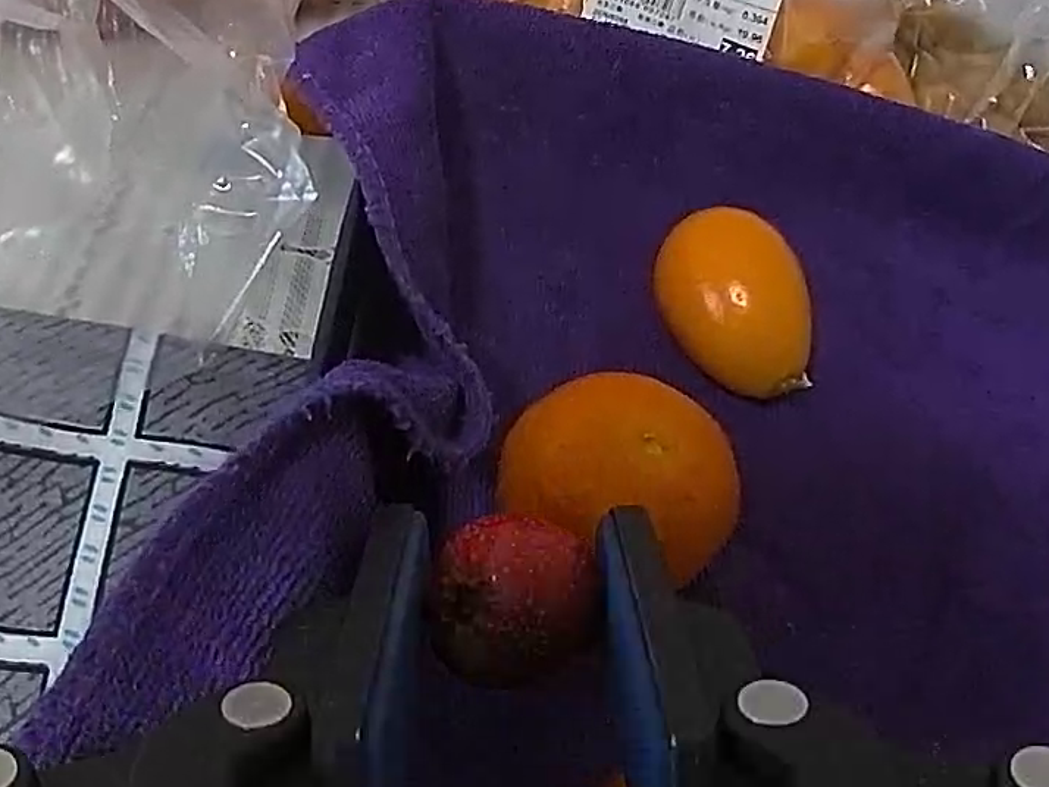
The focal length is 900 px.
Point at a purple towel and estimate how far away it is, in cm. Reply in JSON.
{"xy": [1001, 532], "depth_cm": 17.6}
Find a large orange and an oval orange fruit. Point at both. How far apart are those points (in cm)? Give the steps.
Large orange: pixel (608, 439), depth ≈ 13.7 cm
Oval orange fruit: pixel (730, 287), depth ≈ 17.7 cm
Difference across the image ≈ 3.8 cm
Depth difference = 17.7 − 13.7 = 4.0 cm
Straight-line distance = √(difference across the image² + depth difference²) = √(3.8² + 4.0²) = 5.5 cm
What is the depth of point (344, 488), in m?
0.120
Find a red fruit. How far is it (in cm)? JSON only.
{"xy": [510, 599], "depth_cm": 10.3}
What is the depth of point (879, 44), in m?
0.286
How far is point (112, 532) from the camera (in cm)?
13.7
